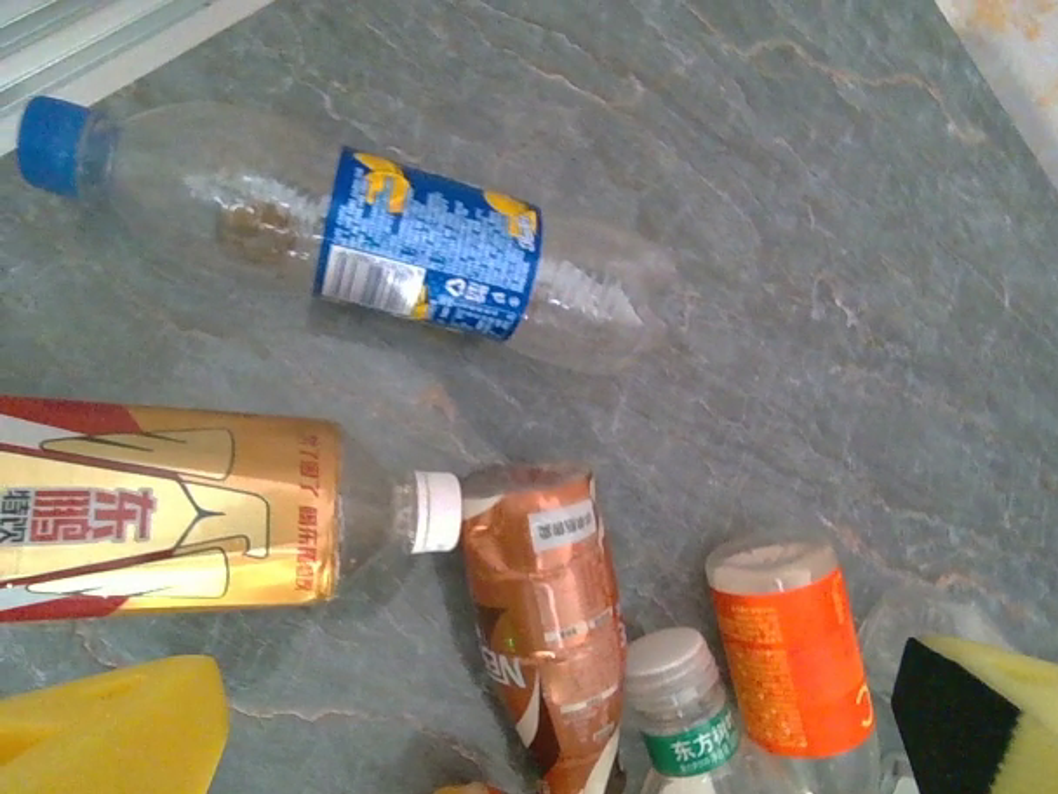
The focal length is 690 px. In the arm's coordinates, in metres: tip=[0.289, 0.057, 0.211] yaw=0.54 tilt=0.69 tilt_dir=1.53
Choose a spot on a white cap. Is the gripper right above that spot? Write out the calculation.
White cap: pixel (439, 518)
Spot straight below the gripper: (373, 568)
Offset right in the picture ~ 0.022 m
Offset up in the picture ~ 0.017 m
Picture right, in the arm's axes = (cos(yaw), sin(yaw)) = (cos(0.54), sin(0.54)) = (0.858, 0.514)
Picture up, in the arm's axes = (-sin(yaw), cos(yaw)) = (-0.514, 0.858)
Move = offset right * picture right + offset up * picture up = 0.022 * (0.858, 0.514) + 0.017 * (-0.514, 0.858) = (0.010, 0.026) m
Target = tip + move = (0.289, 0.057) + (0.010, 0.026) = (0.299, 0.083) m
Length of the move = sqrt(0.010**2 + 0.026**2) = 0.028 m
Lined up (within 0.02 m)? 0.028 >= 0.02, so no
